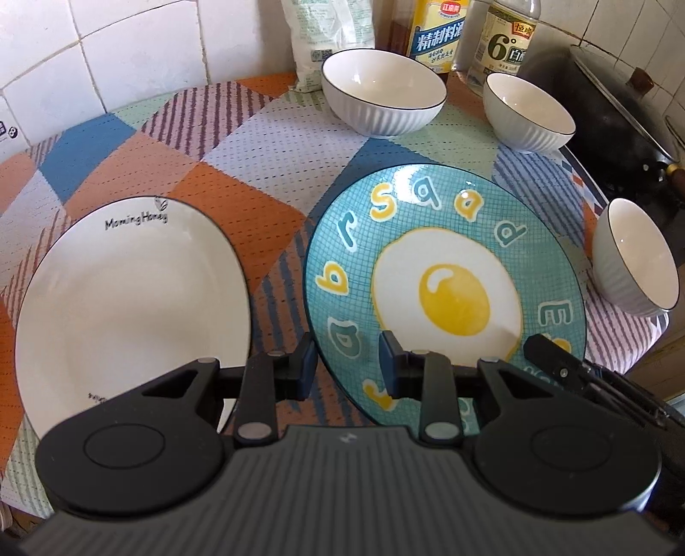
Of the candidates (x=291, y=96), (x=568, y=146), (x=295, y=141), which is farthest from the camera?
(x=568, y=146)

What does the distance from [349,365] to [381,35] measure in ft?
1.203

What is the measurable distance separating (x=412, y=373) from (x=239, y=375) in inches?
2.15

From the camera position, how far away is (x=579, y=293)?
6.89 inches

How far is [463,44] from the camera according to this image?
0.361 m

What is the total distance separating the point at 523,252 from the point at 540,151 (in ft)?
0.573

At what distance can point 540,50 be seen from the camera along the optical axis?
0.374m

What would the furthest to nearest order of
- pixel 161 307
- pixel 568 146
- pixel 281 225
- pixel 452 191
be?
1. pixel 568 146
2. pixel 281 225
3. pixel 452 191
4. pixel 161 307

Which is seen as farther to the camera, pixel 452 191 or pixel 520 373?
pixel 452 191

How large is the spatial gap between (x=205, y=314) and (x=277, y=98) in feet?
0.853

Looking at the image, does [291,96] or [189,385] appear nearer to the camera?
[189,385]

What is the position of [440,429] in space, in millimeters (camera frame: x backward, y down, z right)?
(-61, 36, 21)

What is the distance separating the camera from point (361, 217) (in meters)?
0.195

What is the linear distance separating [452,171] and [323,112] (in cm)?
17.1

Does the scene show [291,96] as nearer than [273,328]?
No

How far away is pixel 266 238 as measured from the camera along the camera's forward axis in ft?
0.758

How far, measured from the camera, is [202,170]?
0.858 feet

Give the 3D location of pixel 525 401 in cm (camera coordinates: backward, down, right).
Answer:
(-6.5, 3.4, 4.5)

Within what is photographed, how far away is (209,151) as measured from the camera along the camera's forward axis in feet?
0.898

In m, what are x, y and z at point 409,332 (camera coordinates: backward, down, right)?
(-0.178, 0.039, 0.036)

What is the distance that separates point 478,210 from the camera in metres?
0.213

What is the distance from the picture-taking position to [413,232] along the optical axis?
20.5 cm

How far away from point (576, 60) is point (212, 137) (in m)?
0.488
